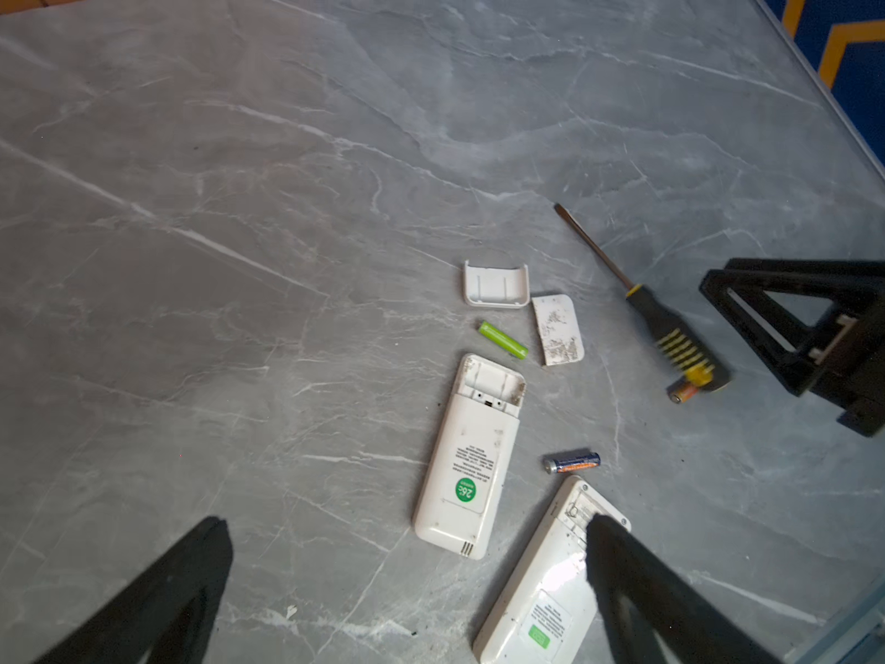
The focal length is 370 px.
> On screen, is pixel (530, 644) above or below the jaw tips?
Below
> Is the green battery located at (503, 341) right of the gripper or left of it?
Right
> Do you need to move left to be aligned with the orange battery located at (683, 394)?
No
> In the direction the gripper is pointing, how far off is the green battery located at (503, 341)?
19.8cm
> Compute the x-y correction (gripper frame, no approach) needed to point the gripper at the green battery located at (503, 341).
7.9cm right; 5.6cm down
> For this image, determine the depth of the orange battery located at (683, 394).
31.2cm
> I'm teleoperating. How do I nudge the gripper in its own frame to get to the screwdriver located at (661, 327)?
21.7cm right; 5.5cm down; 21.6cm forward
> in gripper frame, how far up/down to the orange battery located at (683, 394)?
10.0cm down
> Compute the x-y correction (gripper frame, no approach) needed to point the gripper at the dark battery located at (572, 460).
12.9cm right; 12.7cm down
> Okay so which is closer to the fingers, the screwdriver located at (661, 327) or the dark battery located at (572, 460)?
The dark battery
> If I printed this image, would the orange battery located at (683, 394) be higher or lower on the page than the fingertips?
Higher
